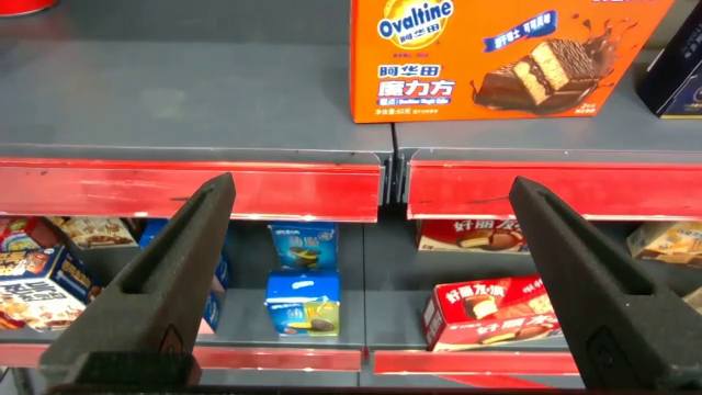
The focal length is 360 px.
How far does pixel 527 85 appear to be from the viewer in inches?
9.17

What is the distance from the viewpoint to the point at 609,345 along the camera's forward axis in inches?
3.04

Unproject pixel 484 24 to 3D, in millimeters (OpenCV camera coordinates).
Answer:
(76, -98, 201)

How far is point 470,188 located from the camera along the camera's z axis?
0.775ft

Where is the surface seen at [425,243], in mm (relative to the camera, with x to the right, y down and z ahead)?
(131, 79, 621)

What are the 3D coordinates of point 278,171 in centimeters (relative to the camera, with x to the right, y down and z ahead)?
(-4.6, -1.6, 23.2)

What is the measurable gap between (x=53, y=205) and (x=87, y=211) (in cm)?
2.2

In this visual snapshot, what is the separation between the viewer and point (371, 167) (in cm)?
23.2

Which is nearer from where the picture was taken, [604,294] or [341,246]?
[604,294]

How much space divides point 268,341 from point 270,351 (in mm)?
15

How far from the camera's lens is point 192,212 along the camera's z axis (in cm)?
9.8

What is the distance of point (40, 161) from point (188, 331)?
224mm

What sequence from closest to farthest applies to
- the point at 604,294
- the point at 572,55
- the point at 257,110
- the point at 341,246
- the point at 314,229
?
the point at 604,294 < the point at 572,55 < the point at 257,110 < the point at 314,229 < the point at 341,246

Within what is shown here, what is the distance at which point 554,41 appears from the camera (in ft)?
0.690

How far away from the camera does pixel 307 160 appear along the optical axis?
0.779 ft

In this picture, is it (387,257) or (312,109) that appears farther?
(387,257)

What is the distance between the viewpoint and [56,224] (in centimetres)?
60.1

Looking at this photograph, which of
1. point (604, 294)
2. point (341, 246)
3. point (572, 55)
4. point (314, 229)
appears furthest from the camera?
point (341, 246)

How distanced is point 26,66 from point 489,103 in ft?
1.222

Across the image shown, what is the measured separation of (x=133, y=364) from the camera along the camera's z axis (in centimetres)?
6.0

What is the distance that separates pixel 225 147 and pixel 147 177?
2.13 inches

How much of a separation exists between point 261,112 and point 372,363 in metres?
0.441

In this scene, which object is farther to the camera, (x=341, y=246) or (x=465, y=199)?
(x=341, y=246)
